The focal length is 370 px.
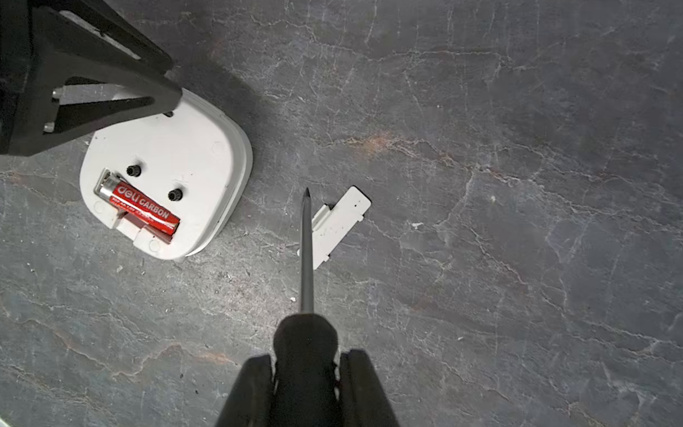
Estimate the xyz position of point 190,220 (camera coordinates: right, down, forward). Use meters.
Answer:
(-0.091, 0.004, 0.217)

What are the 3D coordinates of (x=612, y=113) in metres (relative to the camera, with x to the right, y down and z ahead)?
(0.156, -0.055, 0.229)

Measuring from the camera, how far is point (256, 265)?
10.10 inches

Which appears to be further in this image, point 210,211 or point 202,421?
point 202,421

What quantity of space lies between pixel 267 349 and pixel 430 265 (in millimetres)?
124

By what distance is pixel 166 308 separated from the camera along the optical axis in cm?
26.6

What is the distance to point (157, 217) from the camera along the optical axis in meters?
0.217

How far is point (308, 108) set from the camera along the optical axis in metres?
0.237

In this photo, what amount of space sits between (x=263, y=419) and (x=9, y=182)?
310 mm

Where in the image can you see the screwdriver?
(304, 255)

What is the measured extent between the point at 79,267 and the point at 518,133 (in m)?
0.315

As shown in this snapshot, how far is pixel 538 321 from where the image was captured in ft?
0.824

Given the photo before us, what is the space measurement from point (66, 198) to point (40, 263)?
5.3cm

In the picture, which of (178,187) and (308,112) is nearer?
(178,187)

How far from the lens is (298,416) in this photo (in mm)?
73

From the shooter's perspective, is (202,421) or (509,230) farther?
(202,421)

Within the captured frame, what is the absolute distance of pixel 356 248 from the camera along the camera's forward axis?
0.821 feet

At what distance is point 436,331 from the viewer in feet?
0.840
